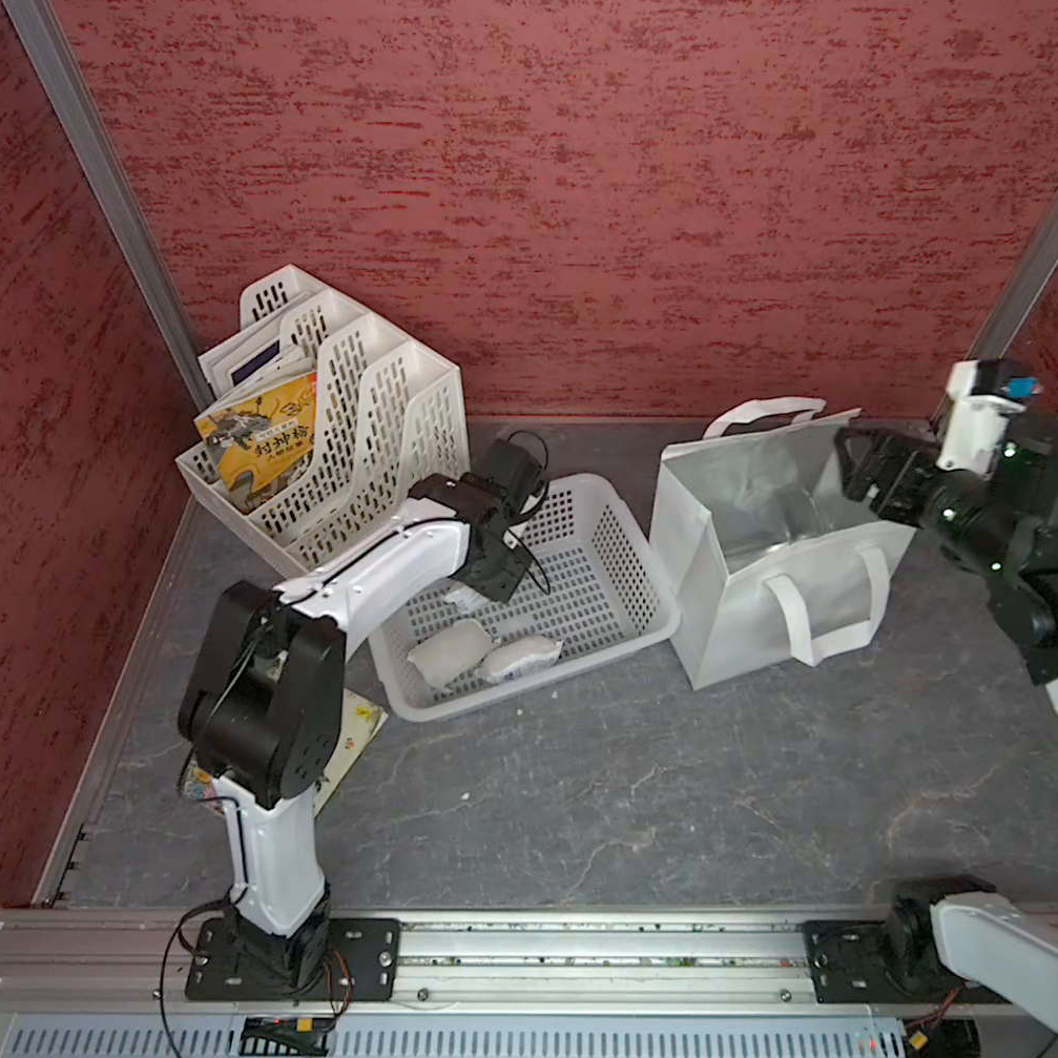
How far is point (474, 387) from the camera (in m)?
1.218
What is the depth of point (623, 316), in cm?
111.1
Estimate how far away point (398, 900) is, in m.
0.791
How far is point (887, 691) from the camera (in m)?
0.942
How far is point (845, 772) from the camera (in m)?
0.879
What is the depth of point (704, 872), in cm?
81.4
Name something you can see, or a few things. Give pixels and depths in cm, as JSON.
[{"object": "white booklet with blue stripe", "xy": [262, 362], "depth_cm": 96.4}, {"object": "yellow illustrated book", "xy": [256, 442], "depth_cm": 98.0}]
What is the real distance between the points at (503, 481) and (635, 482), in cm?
44.7
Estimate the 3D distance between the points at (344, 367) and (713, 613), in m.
0.560
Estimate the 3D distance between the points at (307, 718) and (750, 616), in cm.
50.6
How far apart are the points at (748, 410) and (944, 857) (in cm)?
53.3
